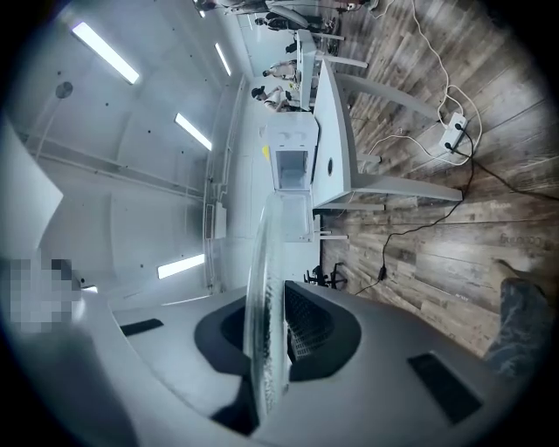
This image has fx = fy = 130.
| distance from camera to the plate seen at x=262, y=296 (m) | 0.08 |
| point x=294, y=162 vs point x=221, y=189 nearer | point x=294, y=162 |
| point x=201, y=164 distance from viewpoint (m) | 3.24 |
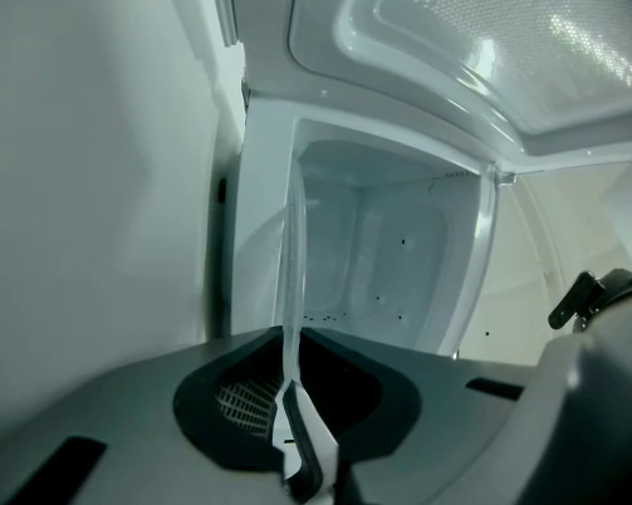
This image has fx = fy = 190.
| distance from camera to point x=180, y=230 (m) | 0.07 |
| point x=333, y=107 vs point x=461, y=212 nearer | point x=333, y=107 |
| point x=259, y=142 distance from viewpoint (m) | 0.09 |
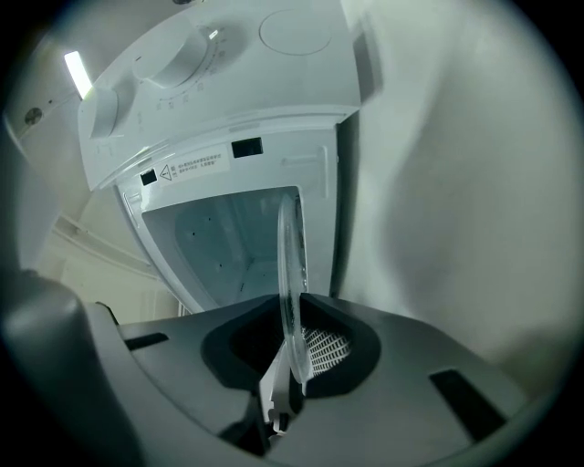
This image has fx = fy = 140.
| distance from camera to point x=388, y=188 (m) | 0.07 |
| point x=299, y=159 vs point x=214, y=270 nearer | point x=299, y=159 |
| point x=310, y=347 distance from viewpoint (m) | 0.09 |
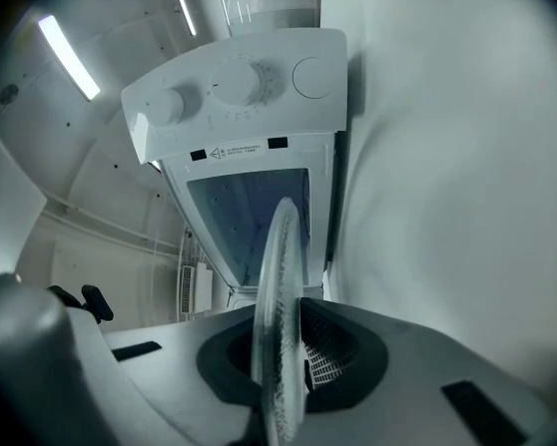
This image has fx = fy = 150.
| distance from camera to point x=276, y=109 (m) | 0.11 |
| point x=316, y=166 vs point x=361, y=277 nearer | point x=361, y=277 |
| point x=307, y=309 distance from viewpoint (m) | 0.09 |
